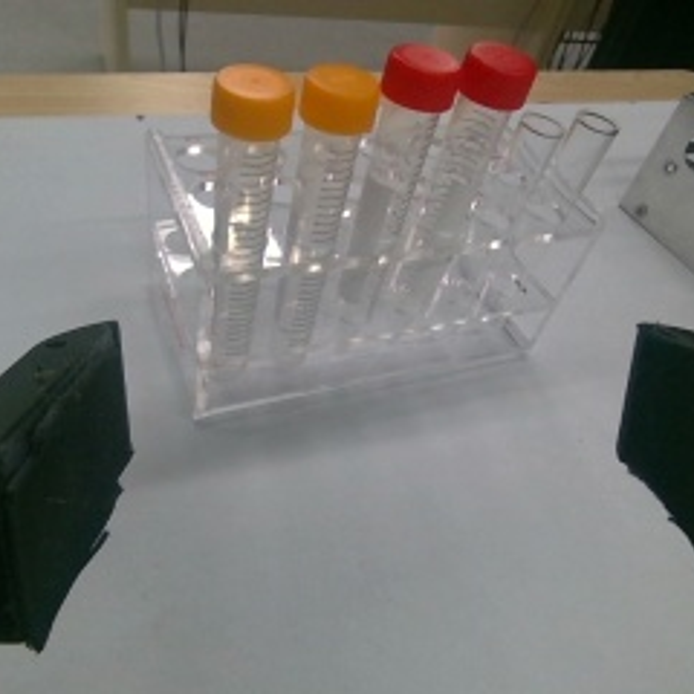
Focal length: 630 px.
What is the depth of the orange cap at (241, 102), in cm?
15.6
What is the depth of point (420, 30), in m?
2.36
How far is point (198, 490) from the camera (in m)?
0.21
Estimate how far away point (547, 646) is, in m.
0.19
